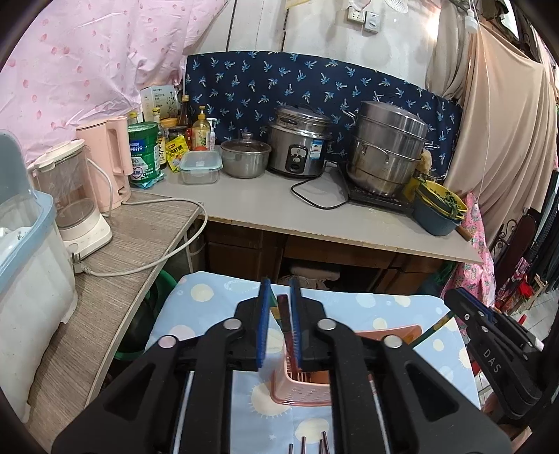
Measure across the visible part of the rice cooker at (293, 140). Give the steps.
Physical size ≈ 23.1 cm
Edge pixels: (267, 137), (327, 146)
Size in the image = sqrt((327 - 267)^2 + (146 - 137)^2) = 61 px
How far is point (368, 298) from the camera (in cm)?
44.1
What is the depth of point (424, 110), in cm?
80.1
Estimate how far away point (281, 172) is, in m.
0.812
